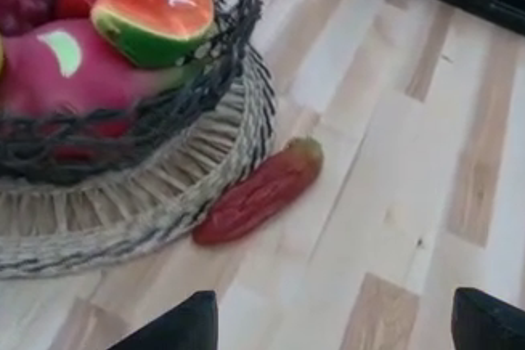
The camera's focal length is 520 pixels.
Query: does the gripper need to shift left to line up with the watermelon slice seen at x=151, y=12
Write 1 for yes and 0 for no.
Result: 1
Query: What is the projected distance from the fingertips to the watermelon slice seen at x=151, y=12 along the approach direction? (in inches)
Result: The watermelon slice seen at x=151, y=12: 10.3in.
